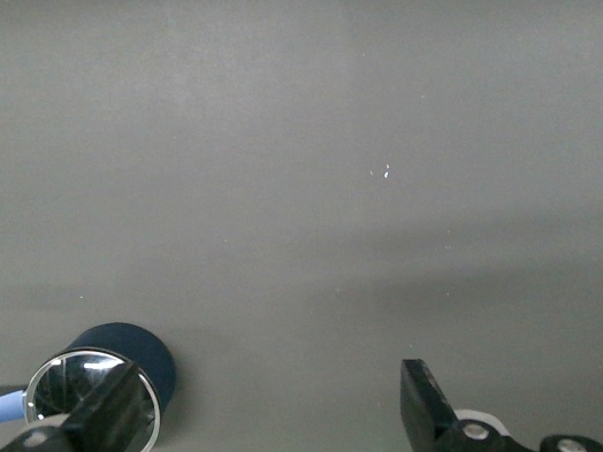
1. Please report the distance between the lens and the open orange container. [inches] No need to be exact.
No open orange container in view, so I can't say.
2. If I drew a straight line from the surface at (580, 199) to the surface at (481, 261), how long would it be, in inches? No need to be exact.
6 inches
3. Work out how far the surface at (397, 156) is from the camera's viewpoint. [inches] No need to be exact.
22 inches
